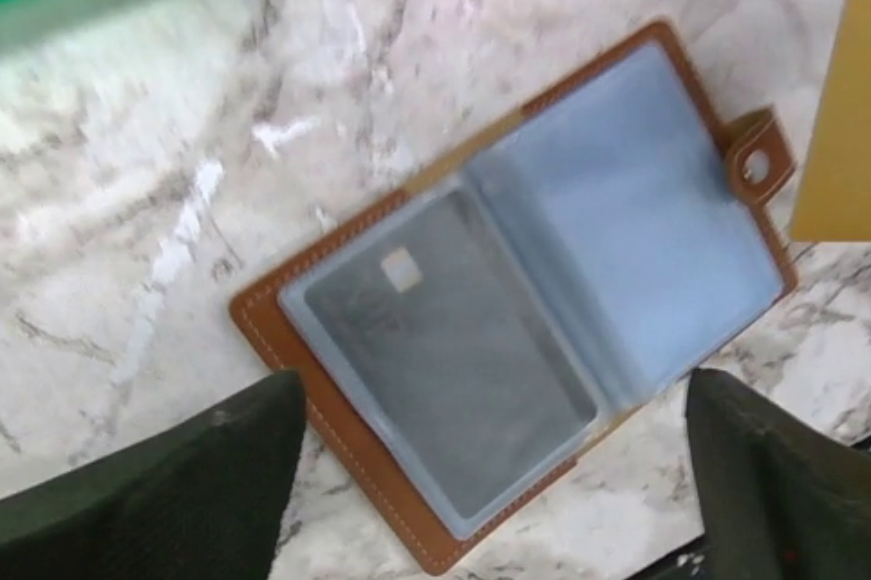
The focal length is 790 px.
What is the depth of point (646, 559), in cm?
27.1
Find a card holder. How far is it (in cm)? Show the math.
Location: (533, 286)
Edge pixels: (327, 444), (766, 110)
Size in pixels = √((766 - 327)² + (444 - 110)²) = 552 px
True size ≈ 17.0 cm
Depth = focal length · true size / size in pixels = 790 · 17.0 / 552 = 24.3 cm
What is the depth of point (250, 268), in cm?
21.2
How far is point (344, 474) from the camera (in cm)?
22.8
